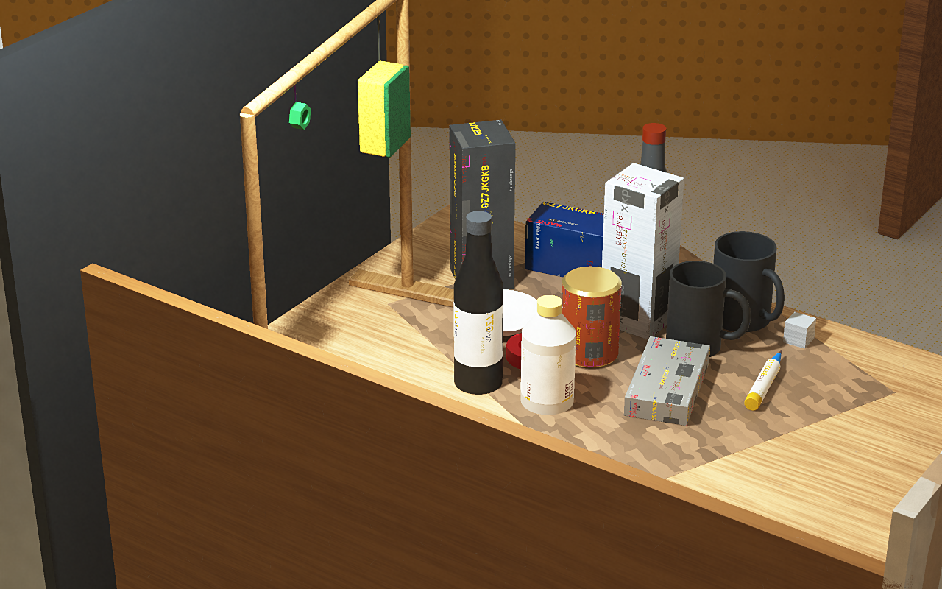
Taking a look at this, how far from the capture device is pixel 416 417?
6.503ft

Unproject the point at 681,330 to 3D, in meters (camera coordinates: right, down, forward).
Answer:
(0.264, 0.045, 2.432)

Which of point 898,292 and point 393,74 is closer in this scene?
point 393,74

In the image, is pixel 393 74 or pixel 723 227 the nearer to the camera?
pixel 393 74

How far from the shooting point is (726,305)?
2493mm

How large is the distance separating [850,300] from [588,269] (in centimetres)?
210.8

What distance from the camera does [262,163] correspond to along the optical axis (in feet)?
8.594

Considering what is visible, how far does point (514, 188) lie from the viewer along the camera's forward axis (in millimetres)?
2523

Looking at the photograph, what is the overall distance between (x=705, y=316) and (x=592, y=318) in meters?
0.146

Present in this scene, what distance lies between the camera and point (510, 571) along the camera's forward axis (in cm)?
199.8

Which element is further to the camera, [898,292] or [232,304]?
[898,292]

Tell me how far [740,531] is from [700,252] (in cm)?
283.4

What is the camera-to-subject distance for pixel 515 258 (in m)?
2.673

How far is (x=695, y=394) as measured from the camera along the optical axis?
2348 millimetres

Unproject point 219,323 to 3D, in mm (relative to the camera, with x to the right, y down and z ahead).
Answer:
(-273, 32, 2098)

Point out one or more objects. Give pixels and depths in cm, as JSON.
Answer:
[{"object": "mug", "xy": [749, 277], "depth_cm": 246.3}, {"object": "sponge", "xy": [384, 109], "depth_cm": 231.2}]

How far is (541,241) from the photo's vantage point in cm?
261.4

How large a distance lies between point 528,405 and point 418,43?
2.856m
